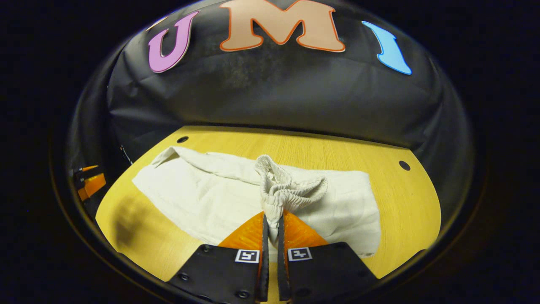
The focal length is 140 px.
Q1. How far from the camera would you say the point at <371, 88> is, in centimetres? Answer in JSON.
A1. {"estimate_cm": 30.1}

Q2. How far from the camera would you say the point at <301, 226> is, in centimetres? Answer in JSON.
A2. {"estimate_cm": 10.4}

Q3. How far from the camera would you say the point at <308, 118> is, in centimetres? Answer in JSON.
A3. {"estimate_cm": 46.1}

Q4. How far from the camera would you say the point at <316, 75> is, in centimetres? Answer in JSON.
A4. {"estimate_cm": 32.9}

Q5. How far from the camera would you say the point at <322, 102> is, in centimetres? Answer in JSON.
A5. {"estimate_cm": 39.7}

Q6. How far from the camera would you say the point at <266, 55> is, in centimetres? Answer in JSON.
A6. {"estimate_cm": 31.1}

